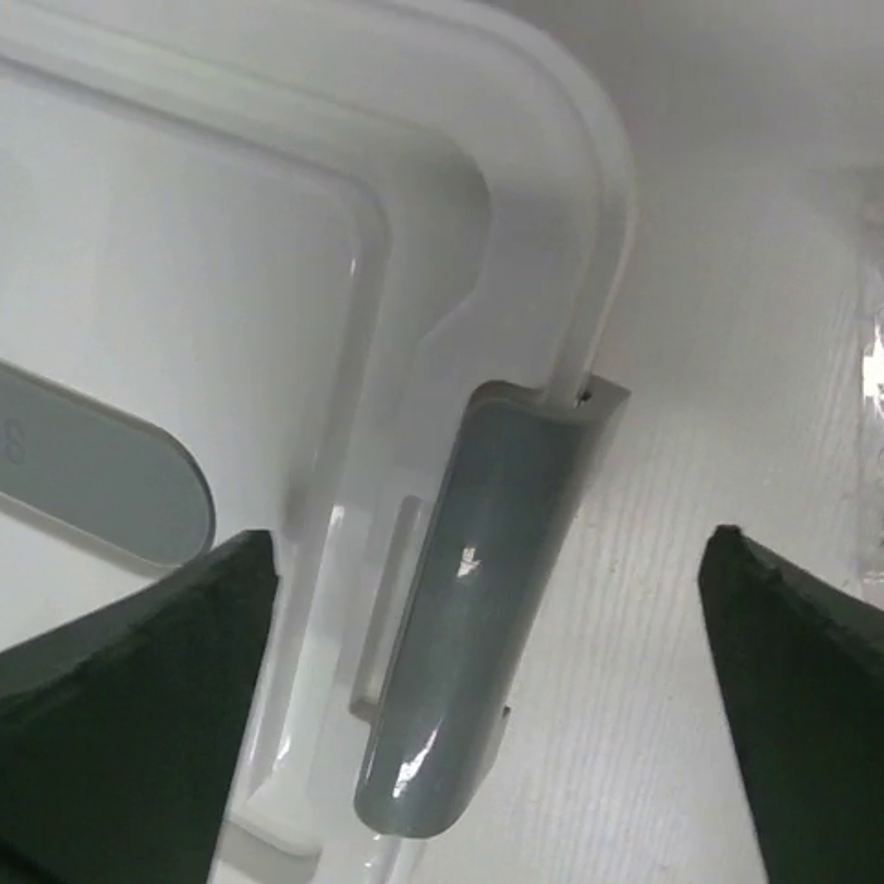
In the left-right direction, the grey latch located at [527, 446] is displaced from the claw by 0.3 inches to the right.
